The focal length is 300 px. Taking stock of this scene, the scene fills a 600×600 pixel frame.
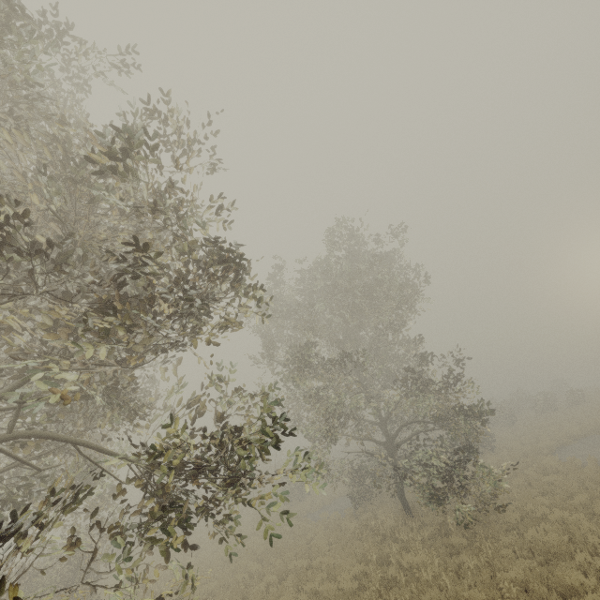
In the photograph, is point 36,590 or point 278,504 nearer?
point 278,504

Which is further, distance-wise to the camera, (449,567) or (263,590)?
(263,590)

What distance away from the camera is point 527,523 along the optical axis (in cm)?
1080

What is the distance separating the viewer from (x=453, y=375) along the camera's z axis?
44.7ft

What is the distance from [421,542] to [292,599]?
5340 mm

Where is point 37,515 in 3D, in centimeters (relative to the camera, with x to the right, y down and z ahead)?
(-295, 242, 338)

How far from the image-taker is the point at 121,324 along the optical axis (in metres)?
4.43

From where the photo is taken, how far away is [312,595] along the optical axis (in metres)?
10.8

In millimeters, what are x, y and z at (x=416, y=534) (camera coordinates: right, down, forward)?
(4696, 9449, 12070)

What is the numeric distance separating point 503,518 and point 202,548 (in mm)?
18723

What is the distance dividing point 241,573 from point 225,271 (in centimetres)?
1645

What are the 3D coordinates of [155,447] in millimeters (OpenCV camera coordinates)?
(-1771, 1805, 3668)

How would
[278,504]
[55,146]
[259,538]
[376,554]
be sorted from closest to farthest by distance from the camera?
[278,504]
[55,146]
[376,554]
[259,538]

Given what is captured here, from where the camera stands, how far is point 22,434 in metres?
4.99

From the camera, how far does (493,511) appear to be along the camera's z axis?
42.9ft

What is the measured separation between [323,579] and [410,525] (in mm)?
4789

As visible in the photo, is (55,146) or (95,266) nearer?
(95,266)

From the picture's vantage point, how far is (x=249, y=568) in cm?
1389

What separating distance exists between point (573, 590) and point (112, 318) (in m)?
11.9

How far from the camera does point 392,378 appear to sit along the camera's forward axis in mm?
19812

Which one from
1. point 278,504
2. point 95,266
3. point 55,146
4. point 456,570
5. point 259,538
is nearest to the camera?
point 95,266

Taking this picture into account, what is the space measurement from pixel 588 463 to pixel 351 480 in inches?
499

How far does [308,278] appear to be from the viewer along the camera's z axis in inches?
685
